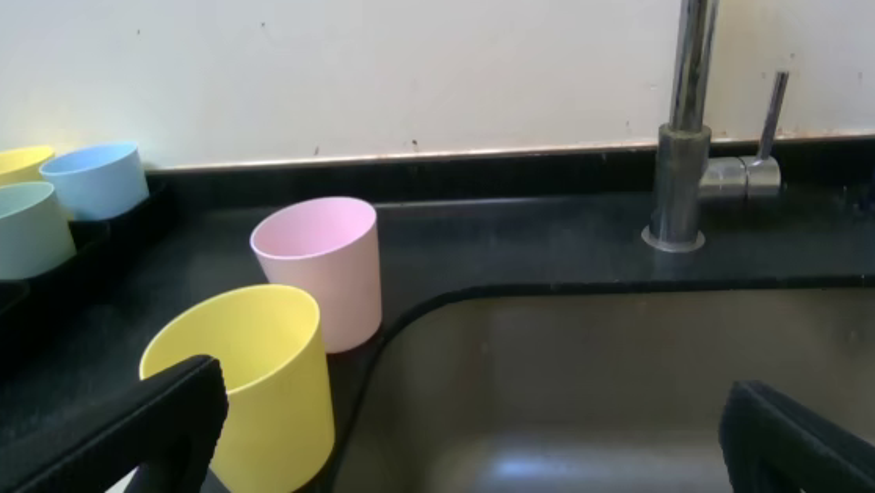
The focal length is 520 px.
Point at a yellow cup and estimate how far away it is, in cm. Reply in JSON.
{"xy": [250, 327], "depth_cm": 26.9}
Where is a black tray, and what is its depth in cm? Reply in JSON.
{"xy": [24, 310], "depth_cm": 35.0}
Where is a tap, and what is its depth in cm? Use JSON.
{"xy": [697, 178], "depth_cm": 38.3}
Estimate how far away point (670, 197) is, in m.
0.393
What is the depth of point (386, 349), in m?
0.341
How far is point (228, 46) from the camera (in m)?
0.467
